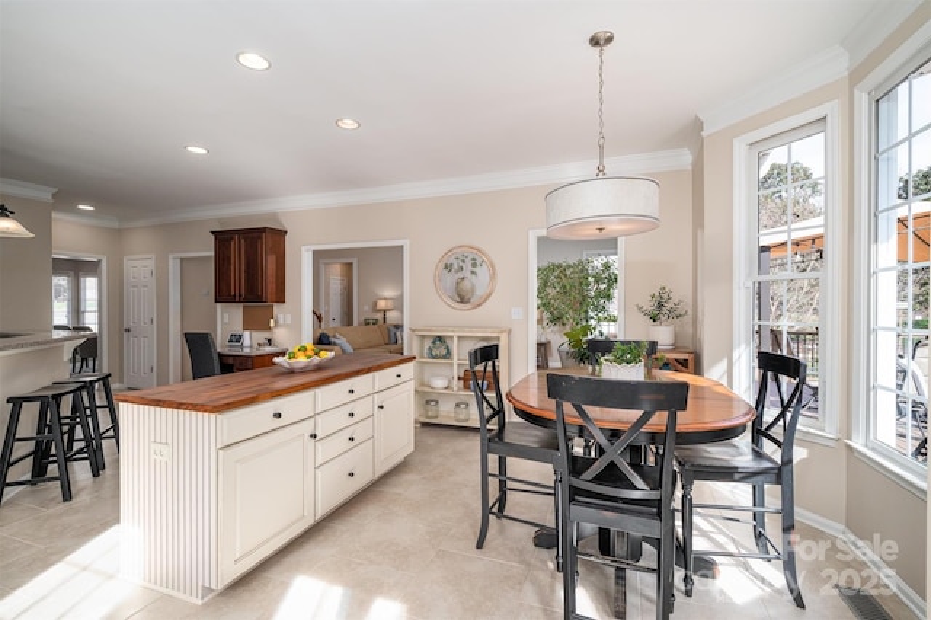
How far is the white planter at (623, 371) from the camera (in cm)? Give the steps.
Endpoints: (600, 371), (645, 372)
Real size ≈ 23.6 cm
Size in pixels = √((645 − 600)² + (372 − 371)²) = 45 px
Focal length ≈ 420 px
Distance from the camera = focal length × real size / size in pixels = 420 × 23.6 / 45 = 220.3 cm
